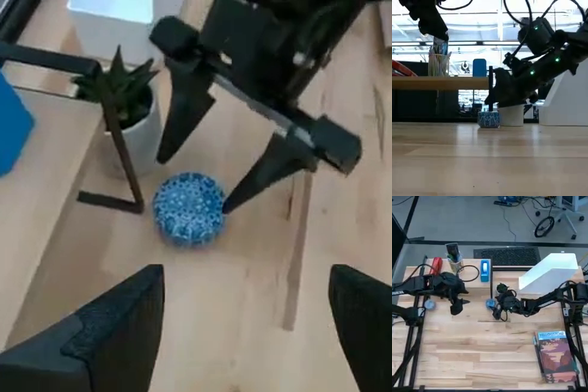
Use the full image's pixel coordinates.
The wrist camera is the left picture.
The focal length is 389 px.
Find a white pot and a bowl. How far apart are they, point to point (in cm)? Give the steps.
White pot: pixel (142, 137), depth ≈ 33.5 cm
Bowl: pixel (190, 209), depth ≈ 32.4 cm
Gap in the image plane ≈ 7.5 cm
Depth gap = 33.5 - 32.4 = 1.1 cm
Straight-line distance = sqrt(gap in the image plane^2 + depth gap^2) = sqrt(7.5^2 + 1.1^2) = 7.6 cm
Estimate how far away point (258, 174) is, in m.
0.279
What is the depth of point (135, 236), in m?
0.357
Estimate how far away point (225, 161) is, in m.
0.392
